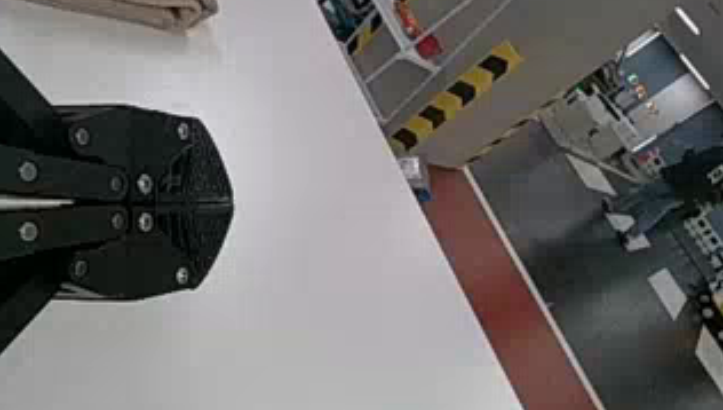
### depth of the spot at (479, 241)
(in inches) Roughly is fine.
Its depth is about 111 in.

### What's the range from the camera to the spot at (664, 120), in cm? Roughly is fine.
Close to 1006 cm.

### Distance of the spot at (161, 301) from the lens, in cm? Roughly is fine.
Its depth is about 32 cm.

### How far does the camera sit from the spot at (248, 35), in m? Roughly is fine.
0.57 m.

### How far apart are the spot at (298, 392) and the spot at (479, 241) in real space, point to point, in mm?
Somewhere around 2580 mm.

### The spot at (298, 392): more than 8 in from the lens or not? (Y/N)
Y

